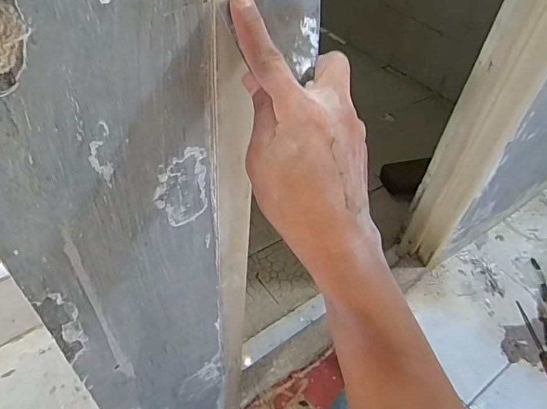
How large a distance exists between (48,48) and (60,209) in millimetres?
115

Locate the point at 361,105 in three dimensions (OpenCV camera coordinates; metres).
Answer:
(0.397, -0.450, 1.898)

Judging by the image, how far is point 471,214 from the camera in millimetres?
1054

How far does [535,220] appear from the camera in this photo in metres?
1.368

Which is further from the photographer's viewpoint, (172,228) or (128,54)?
(172,228)

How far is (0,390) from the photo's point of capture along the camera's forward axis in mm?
724

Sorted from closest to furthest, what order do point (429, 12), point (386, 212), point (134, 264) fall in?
point (134, 264) → point (386, 212) → point (429, 12)

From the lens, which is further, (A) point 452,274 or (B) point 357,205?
(A) point 452,274

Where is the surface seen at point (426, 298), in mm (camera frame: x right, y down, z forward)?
(407, 250, 1136)

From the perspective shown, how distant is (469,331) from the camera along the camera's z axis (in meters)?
1.075

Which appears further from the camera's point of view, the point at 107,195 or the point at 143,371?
the point at 143,371

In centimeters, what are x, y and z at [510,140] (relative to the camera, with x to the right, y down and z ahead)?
(49.4, -13.5, 88.4)

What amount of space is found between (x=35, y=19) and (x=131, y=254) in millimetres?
208

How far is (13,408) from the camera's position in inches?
27.75

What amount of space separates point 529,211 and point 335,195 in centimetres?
139.6

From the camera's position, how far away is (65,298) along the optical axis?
351 millimetres

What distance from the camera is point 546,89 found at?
2.605ft

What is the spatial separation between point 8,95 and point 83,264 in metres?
0.158

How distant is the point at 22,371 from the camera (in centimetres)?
74.7

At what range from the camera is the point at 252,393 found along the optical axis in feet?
2.919

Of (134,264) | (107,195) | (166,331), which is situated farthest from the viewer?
(166,331)

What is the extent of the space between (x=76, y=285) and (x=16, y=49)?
0.203m

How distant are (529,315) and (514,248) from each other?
0.232 m
